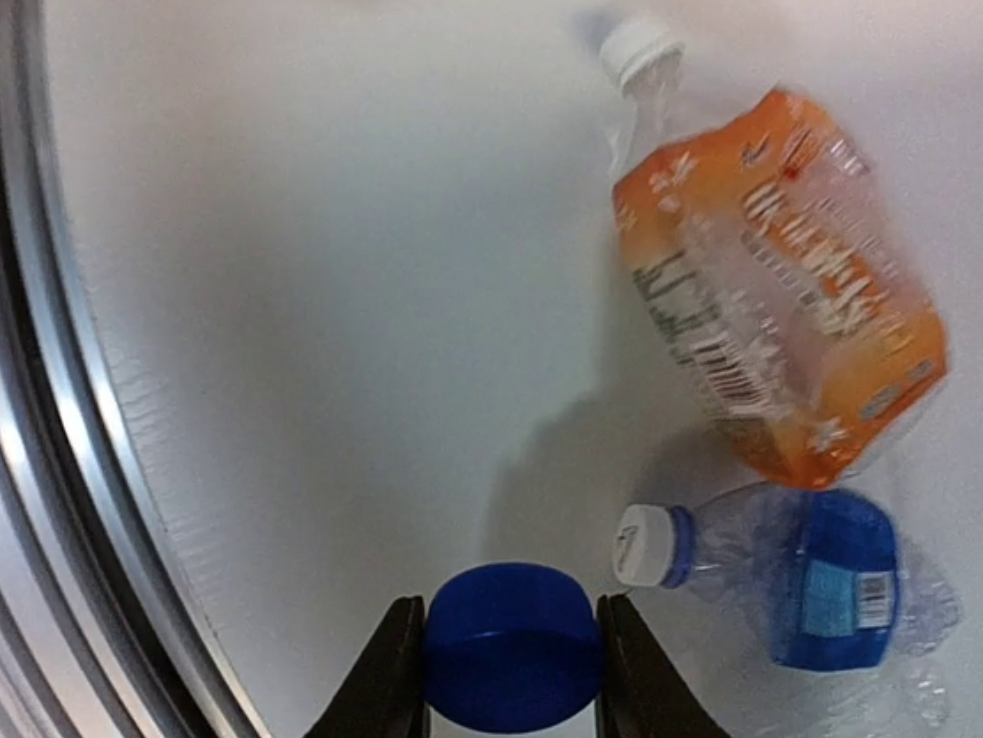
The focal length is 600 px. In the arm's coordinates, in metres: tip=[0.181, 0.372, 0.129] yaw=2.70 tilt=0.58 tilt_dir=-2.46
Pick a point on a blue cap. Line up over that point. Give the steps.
Blue cap: at (513, 643)
Going straight down, the gripper lands at: (510, 625)
Gap right in the picture ≈ -0.004 m
Gap up in the picture ≈ 0.004 m
Picture right, in the arm's axes = (cos(yaw), sin(yaw)) = (cos(2.70), sin(2.70)) = (-0.904, 0.427)
Picture up, in the arm's axes = (-sin(yaw), cos(yaw)) = (-0.427, -0.904)
Move = gap right × picture right + gap up × picture up = -0.004 × (-0.904, 0.427) + 0.004 × (-0.427, -0.904) = (0.002, -0.005) m
Target = tip + move = (0.181, 0.372) + (0.002, -0.005) = (0.183, 0.367) m
Distance to move = √(0.002² + (-0.005)²) = 0.005 m
Lined up before moving (within 0.02 m)? 0.005 < 0.02, so yes
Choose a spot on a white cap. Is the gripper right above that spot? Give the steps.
White cap: at (639, 41)
Going straight down, the gripper lands at: (510, 625)
Gap right in the picture ≈ 0.085 m
Gap up in the picture ≈ 0.169 m
Picture right, in the arm's axes = (cos(yaw), sin(yaw)) = (cos(2.70), sin(2.70)) = (-0.904, 0.427)
Picture up, in the arm's axes = (-sin(yaw), cos(yaw)) = (-0.427, -0.904)
Move = gap right × picture right + gap up × picture up = 0.085 × (-0.904, 0.427) + 0.169 × (-0.427, -0.904) = (-0.149, -0.116) m
Target = tip + move = (0.181, 0.372) + (-0.149, -0.116) = (0.032, 0.256) m
Distance to move = √((-0.149)² + (-0.116)²) = 0.189 m
Lined up (within 0.02 m)? 0.189 ≥ 0.02, so no
